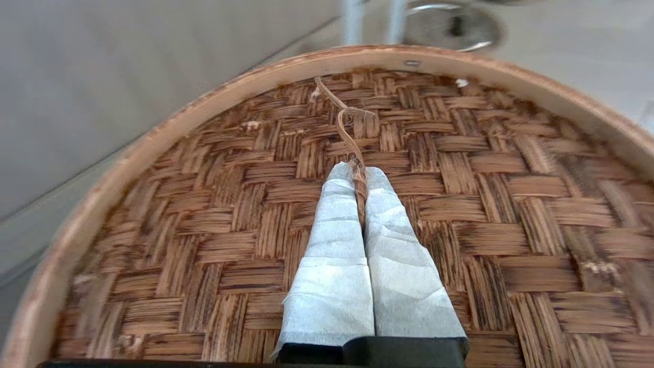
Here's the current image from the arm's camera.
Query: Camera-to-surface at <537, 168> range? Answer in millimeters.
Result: 156
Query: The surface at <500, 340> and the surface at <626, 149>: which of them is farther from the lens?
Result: surface at <626, 149>
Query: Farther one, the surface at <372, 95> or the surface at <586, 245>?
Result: surface at <372, 95>
